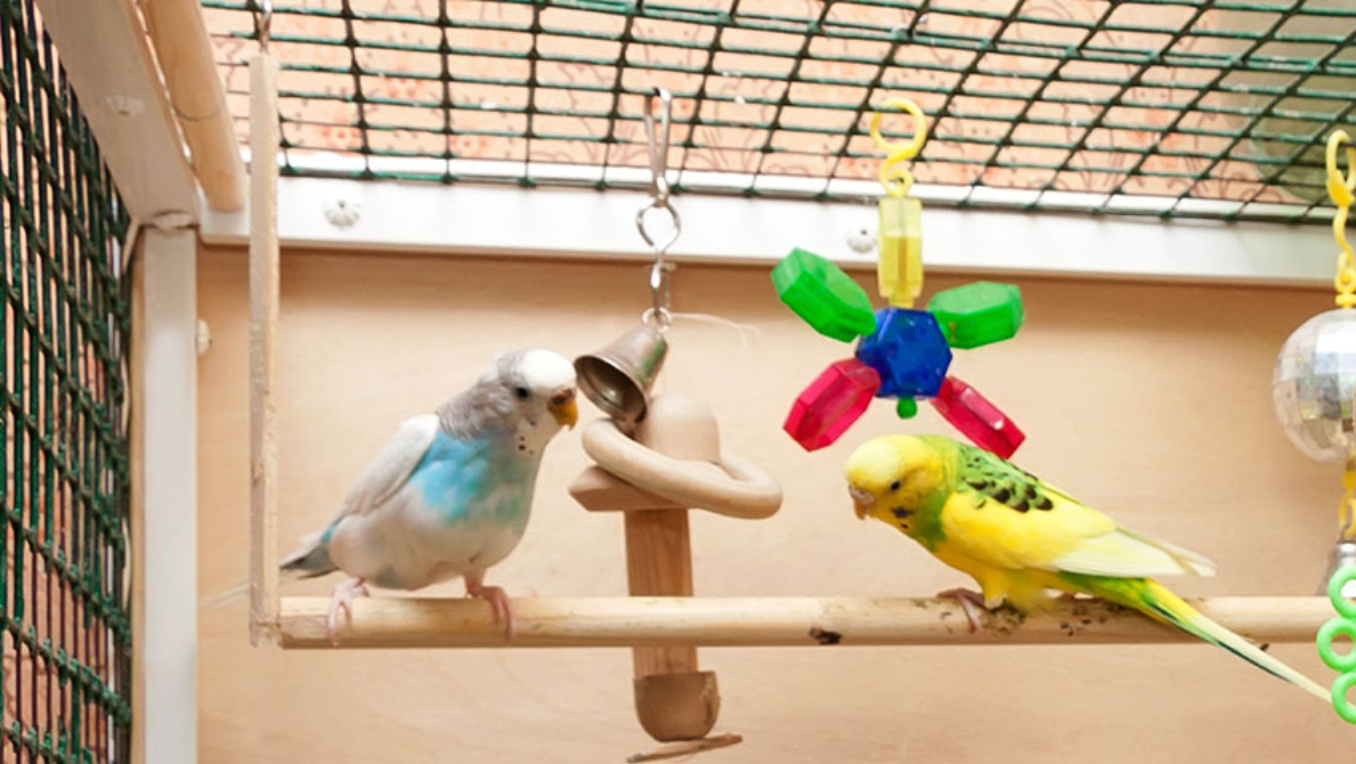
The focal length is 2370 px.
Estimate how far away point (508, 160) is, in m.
1.057
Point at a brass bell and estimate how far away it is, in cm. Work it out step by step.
Pixel: (622, 374)
Endpoints: (599, 407), (656, 329)
Span in the image = sqrt((656 - 599)^2 + (407 - 329)^2) = 97 px
Physical span: about 3.7 cm
Distance = focal length * physical span / span in the image = 2370 * 3.7 / 97 = 90.4 cm
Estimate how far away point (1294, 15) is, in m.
0.983
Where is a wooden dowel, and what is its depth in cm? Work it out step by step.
Pixel: (768, 621)
Endpoints: (281, 629), (1326, 613)
Span in the image = sqrt((1326 - 281)^2 + (629 - 613)^2) = 1045 px
Physical span: about 37.3 cm
Distance = focal length * physical span / span in the image = 2370 * 37.3 / 1045 = 84.6 cm
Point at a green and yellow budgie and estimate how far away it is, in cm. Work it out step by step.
Pixel: (1029, 536)
Endpoints: (847, 460), (1326, 694)
Span in the image = sqrt((1326 - 847)^2 + (694 - 460)^2) = 533 px
Physical span: about 19.7 cm
Distance = focal length * physical span / span in the image = 2370 * 19.7 / 533 = 87.6 cm
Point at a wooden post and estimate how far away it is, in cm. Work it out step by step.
Pixel: (264, 356)
Endpoints: (254, 643), (264, 55)
Span in the image = sqrt((264 - 254)^2 + (643 - 55)^2) = 588 px
Physical span: about 18.9 cm
Distance = focal length * physical span / span in the image = 2370 * 18.9 / 588 = 76.2 cm
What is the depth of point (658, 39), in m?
1.071
